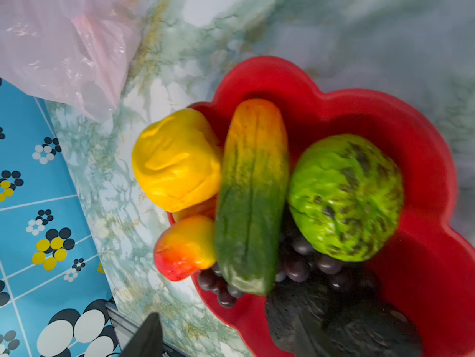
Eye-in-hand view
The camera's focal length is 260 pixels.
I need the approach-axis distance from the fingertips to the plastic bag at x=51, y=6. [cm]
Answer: Roughly 25.2 cm.
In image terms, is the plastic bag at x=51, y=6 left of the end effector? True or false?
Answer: True
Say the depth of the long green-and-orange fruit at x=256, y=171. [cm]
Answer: Around 16.6 cm.
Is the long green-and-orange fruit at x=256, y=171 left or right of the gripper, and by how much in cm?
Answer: Something like 2.2 cm right.
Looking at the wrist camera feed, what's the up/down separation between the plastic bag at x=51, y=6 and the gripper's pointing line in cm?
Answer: You need 12.0 cm up.
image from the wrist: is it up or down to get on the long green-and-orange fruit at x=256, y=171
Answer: Go up.
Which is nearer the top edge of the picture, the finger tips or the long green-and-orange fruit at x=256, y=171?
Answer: The long green-and-orange fruit at x=256, y=171 is nearer the top of the picture than the finger tips.
